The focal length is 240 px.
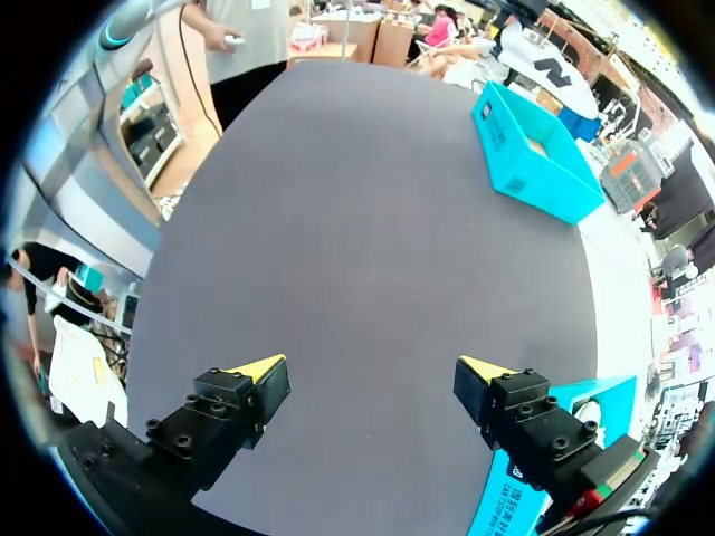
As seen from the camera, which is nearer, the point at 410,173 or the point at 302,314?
the point at 302,314

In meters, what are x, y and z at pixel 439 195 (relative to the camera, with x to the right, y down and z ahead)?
(0.124, -0.147, 0.410)

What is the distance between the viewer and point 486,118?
474 mm

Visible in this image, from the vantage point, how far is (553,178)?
0.355 meters

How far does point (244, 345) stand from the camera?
278 millimetres

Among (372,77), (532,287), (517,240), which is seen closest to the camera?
(532,287)

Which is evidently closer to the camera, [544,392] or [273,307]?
[544,392]

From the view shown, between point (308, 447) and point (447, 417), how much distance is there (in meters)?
0.197

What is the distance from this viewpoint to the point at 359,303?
323 millimetres

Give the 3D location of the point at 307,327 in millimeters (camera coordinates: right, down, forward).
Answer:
(-87, 71, 301)

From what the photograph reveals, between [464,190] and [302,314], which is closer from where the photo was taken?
[302,314]

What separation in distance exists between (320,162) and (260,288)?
0.257 meters

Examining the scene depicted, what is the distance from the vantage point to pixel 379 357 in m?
0.300

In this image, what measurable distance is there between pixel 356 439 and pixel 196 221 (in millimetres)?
437

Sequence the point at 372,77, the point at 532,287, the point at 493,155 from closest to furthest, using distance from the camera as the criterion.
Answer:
the point at 532,287
the point at 493,155
the point at 372,77

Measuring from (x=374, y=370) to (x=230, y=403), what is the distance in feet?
0.825

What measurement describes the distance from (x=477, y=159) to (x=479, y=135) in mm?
116

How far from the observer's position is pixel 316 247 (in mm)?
342

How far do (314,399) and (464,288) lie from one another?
274mm

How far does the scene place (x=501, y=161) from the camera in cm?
41.5

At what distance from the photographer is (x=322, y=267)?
333mm

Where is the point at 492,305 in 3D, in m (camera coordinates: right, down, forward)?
(0.195, 0.051, 0.350)

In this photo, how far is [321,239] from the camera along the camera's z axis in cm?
34.7
